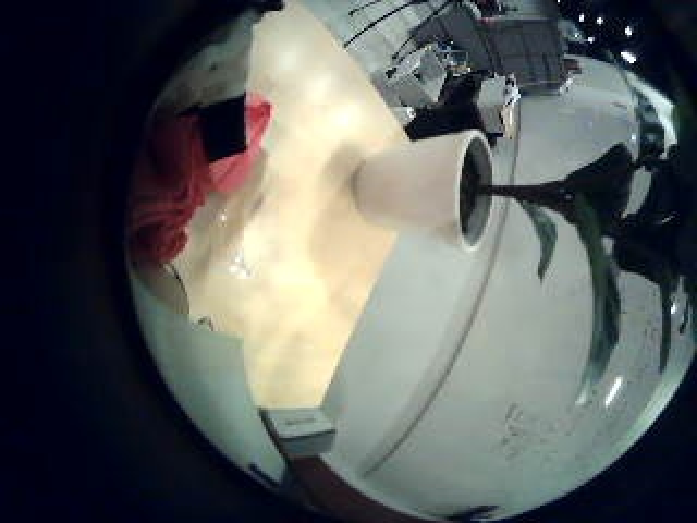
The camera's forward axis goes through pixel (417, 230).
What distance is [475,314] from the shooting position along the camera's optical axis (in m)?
0.622

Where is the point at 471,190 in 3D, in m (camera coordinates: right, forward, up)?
(0.080, 0.234, 0.060)

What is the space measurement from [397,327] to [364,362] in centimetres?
31.2

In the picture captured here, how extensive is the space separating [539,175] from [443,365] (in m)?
1.091

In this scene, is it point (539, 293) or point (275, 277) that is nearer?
point (275, 277)

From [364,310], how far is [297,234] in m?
0.814

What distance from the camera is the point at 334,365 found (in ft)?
0.983

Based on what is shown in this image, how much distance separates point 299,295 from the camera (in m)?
0.236

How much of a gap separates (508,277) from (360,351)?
2.891ft

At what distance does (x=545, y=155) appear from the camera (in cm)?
80.1

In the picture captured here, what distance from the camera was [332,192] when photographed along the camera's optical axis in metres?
0.262

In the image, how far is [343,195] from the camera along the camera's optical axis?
28.0 centimetres

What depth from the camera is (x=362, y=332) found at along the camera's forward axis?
82.1 cm

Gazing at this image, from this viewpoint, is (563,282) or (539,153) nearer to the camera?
(563,282)

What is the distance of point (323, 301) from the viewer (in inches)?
10.82

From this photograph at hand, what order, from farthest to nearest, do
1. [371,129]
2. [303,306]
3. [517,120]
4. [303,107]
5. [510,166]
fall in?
[517,120] → [510,166] → [371,129] → [303,306] → [303,107]

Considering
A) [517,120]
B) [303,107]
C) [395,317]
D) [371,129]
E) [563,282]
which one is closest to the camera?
[303,107]

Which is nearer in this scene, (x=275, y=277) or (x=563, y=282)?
(x=275, y=277)

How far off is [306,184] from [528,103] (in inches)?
73.35

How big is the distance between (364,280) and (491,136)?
1.120m

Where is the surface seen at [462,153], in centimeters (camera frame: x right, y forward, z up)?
(5.0, 16.9, 8.6)

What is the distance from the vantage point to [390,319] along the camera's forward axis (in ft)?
2.570

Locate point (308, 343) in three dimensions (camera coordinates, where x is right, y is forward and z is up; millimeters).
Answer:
(-225, 249, -230)
